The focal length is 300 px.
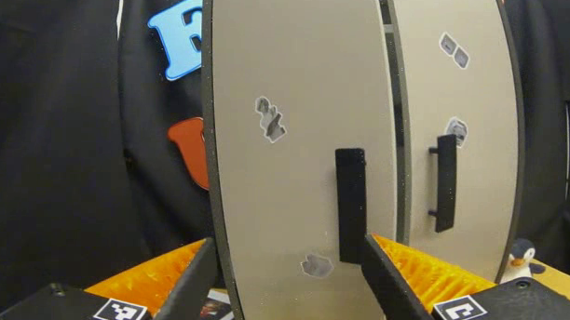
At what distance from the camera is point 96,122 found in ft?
2.60

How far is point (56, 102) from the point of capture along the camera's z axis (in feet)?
2.10

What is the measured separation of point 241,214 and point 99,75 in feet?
2.50

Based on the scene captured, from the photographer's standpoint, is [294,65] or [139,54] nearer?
[294,65]

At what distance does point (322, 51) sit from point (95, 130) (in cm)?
79.7

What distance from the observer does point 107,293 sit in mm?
90

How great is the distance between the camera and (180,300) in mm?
101

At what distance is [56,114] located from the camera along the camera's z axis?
64.5 centimetres

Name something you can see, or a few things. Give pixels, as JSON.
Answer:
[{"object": "small penguin toy", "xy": [518, 259]}]

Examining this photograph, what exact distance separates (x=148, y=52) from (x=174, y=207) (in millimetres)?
633

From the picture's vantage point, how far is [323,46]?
0.31 m

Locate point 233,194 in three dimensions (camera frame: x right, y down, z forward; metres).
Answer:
(-0.071, 0.056, 0.406)

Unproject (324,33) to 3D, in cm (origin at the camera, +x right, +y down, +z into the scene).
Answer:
(4.5, -16.0, 30.4)

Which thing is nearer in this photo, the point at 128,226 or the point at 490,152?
the point at 490,152

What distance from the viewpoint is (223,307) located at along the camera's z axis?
0.69m

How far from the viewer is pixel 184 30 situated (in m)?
0.90

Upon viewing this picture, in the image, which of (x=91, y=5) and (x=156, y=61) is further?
(x=156, y=61)

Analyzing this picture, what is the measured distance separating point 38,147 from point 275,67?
70.0 centimetres
